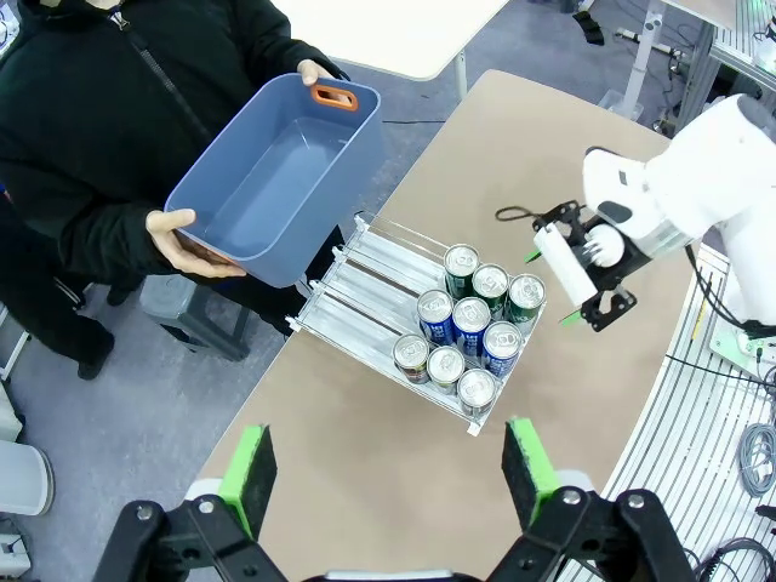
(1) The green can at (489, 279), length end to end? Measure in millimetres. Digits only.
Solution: 66
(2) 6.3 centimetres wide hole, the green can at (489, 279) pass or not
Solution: yes
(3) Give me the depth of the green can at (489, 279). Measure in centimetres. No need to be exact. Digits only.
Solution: 60
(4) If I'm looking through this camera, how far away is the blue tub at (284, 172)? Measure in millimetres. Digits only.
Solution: 613
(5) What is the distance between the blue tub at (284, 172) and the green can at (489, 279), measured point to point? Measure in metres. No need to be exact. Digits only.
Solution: 0.33
